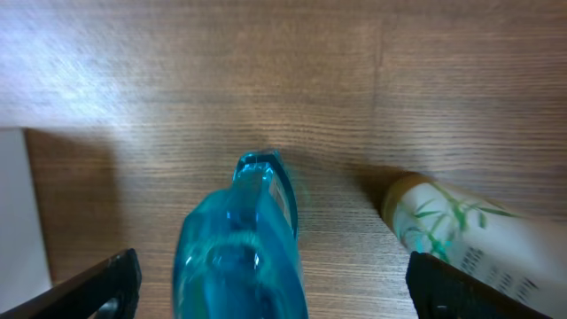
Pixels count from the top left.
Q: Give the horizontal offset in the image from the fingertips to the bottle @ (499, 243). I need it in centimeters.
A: About 8.3 centimeters to the right.
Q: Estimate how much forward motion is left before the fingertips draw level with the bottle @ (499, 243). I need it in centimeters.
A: Approx. 1.4 centimeters.
